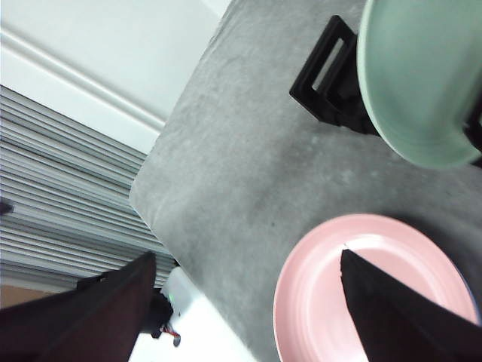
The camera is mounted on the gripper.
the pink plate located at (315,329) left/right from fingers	right by 76 mm
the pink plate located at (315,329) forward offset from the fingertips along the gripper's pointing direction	191 mm
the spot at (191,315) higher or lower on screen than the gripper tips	lower
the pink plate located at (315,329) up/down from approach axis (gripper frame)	down by 223 mm
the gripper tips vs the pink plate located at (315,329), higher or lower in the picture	higher
